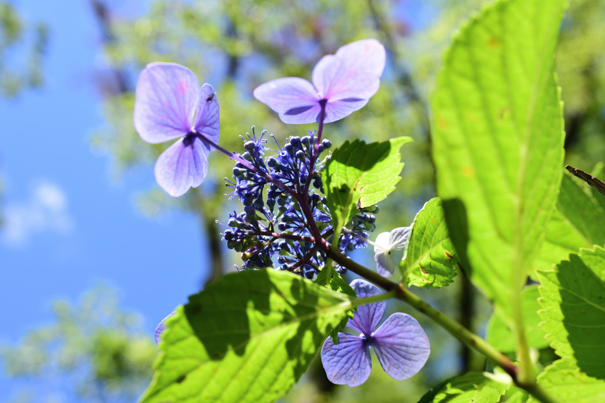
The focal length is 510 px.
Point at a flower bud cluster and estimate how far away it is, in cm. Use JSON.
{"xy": [283, 209], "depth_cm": 13.8}
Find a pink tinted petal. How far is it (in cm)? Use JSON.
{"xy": [164, 101], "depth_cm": 11.6}
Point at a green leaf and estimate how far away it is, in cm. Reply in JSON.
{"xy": [360, 177], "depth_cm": 12.2}
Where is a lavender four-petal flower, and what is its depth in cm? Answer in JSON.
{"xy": [175, 119], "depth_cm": 12.1}
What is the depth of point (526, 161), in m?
0.084
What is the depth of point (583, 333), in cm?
11.8
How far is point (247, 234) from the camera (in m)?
0.135
